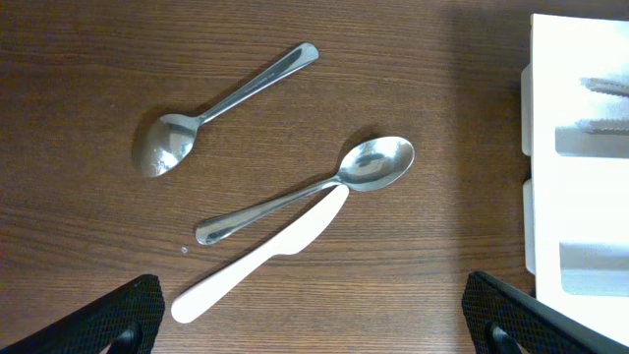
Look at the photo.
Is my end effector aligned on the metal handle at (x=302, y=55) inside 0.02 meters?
No.
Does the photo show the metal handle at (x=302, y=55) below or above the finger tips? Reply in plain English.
The metal handle at (x=302, y=55) appears above the finger tips in the photo.
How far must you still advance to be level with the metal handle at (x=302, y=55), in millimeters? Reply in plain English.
Looking down the gripper's axis, the fingertips are behind the metal handle at (x=302, y=55) by 236 millimeters.
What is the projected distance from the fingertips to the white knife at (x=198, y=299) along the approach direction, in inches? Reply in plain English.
The gripper's remaining advance to be level with the white knife at (x=198, y=299) is 4.6 inches.
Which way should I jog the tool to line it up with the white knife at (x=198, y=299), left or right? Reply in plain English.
Relative to my fingers, the white knife at (x=198, y=299) is on my left.
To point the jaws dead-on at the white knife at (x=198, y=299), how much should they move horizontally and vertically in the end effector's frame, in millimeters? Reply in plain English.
Aligning the claw with the white knife at (x=198, y=299) in the gripper's frame takes 95 millimeters to the left and 130 millimeters down.
